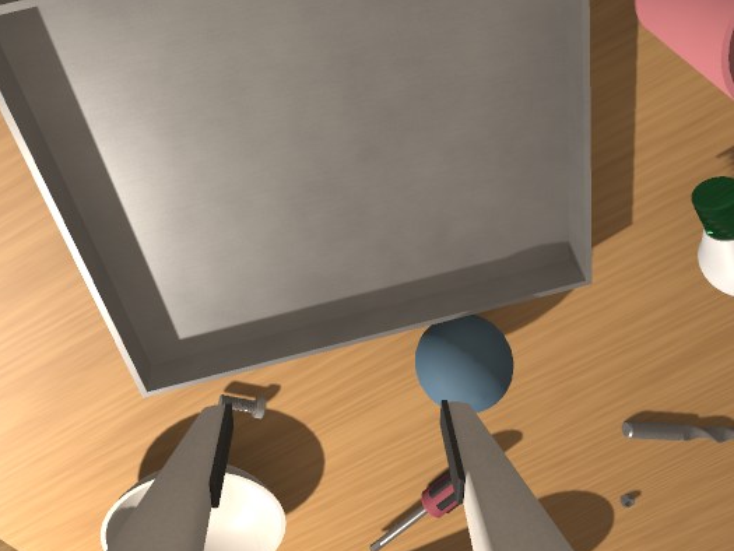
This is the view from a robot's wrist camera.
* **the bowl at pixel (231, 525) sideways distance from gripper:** 7.3cm left
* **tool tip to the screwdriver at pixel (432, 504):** 36.8cm
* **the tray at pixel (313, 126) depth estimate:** 32.7cm
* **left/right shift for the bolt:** 5.5cm left
